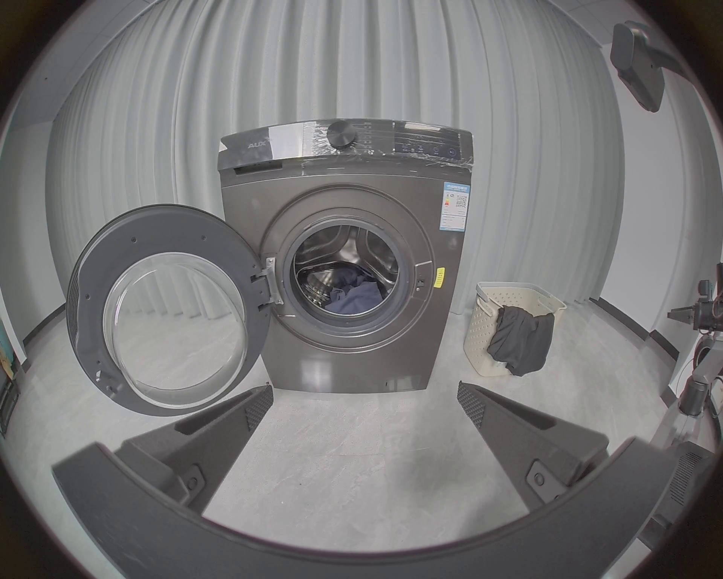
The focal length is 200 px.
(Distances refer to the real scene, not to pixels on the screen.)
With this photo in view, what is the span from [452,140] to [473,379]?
85.8 centimetres

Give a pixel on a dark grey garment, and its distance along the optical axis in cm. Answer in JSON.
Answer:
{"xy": [521, 339], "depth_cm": 54.8}

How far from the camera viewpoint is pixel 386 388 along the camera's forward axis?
26.10 inches

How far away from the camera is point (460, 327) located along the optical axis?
1064 mm

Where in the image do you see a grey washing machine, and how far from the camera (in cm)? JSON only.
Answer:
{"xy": [345, 256], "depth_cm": 76.0}

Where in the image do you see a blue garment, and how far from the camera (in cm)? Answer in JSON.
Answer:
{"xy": [355, 295], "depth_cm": 67.0}

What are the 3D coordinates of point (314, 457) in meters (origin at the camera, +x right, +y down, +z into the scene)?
(-0.140, 0.507, 0.469)

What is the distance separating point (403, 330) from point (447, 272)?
206 mm

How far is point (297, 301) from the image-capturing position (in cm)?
51.4

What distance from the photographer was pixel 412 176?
37.4 centimetres

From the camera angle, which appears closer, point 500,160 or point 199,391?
point 199,391

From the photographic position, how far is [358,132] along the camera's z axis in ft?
1.095

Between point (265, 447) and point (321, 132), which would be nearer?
point (321, 132)

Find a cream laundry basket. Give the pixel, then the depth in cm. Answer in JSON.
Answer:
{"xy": [519, 297], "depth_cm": 80.6}

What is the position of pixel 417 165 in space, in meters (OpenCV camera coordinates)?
(0.119, -0.261, 0.361)

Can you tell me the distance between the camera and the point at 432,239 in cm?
43.5

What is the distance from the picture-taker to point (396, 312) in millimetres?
528

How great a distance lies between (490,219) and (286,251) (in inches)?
42.98

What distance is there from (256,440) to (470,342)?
94.0 centimetres

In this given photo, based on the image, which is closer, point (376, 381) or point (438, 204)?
point (438, 204)

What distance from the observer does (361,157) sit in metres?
0.352
